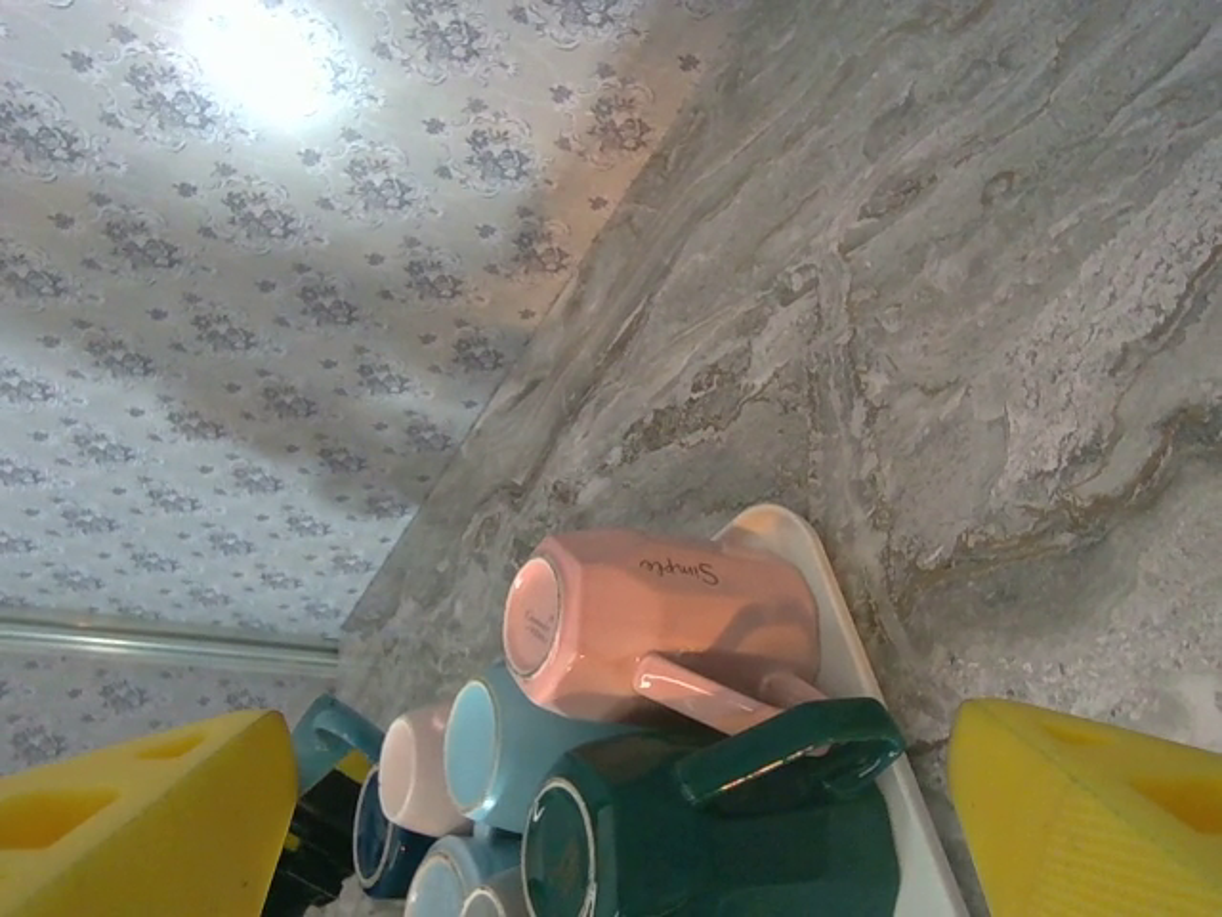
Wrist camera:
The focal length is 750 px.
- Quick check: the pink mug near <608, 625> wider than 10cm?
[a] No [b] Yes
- [a] No
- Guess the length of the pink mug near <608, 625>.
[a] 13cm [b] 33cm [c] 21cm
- [a] 13cm
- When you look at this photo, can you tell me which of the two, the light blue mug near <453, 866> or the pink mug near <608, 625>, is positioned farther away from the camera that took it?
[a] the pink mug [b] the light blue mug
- [b] the light blue mug
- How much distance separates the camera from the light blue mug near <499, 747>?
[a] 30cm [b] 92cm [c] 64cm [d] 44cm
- [a] 30cm
